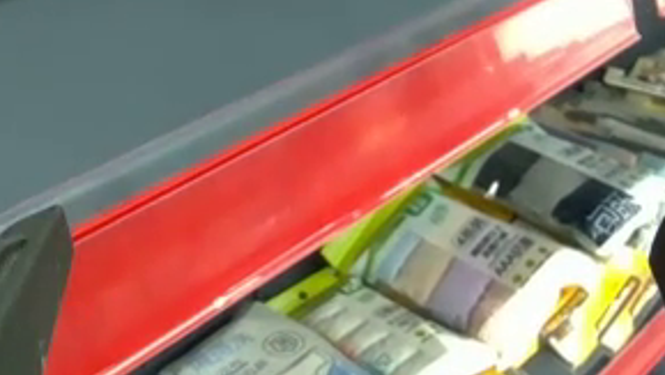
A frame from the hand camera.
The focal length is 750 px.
**Question:** Range to the spot at pixel 247,171 in millimeters? Reply in plain English.
**Answer:** The distance from the camera to the spot at pixel 247,171 is 221 mm.

**Question:** Range to the spot at pixel 523,155 in millimeters? Reply in plain English.
**Answer:** The distance from the camera to the spot at pixel 523,155 is 796 mm.

**Question:** Range to the spot at pixel 367,339 in millimeters? Reply in plain English.
**Answer:** The distance from the camera to the spot at pixel 367,339 is 663 mm.

**Question:** Range to the spot at pixel 576,194 in millimeters? Reply in plain English.
**Answer:** The distance from the camera to the spot at pixel 576,194 is 741 mm.

**Question:** Range to the spot at pixel 569,343 in millimeters? Reply in plain English.
**Answer:** The distance from the camera to the spot at pixel 569,343 is 685 mm.

**Question:** Range to the spot at pixel 337,353 in millimeters? Reply in plain English.
**Answer:** The distance from the camera to the spot at pixel 337,353 is 647 mm.

